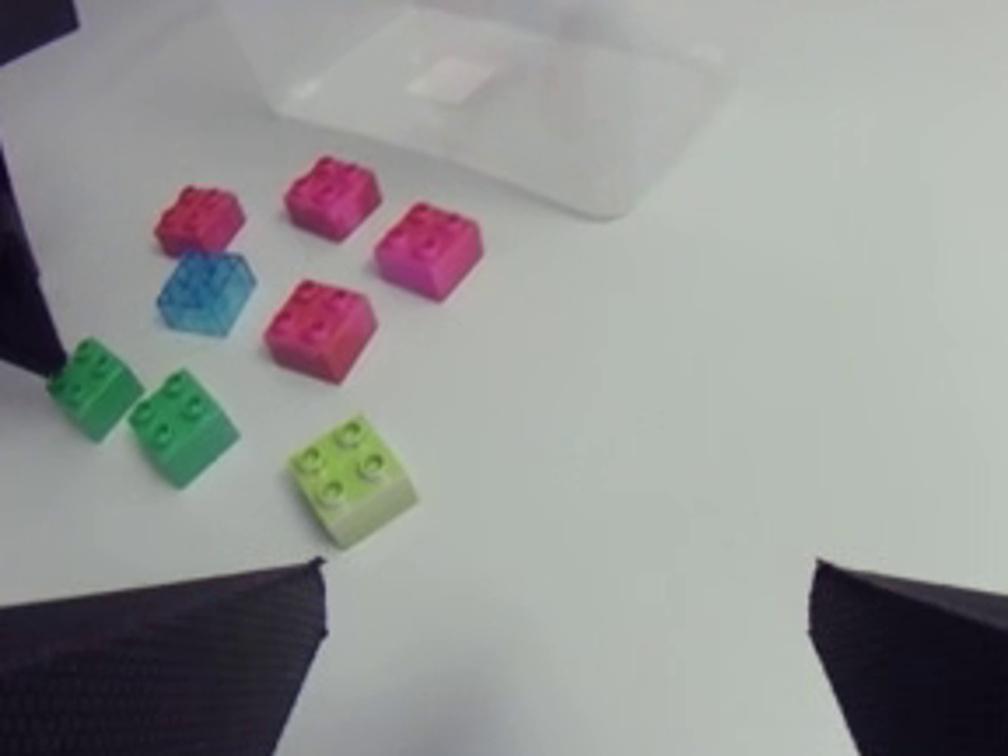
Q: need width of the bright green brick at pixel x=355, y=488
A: 3.0 cm
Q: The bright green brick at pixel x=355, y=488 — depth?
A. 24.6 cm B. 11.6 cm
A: A
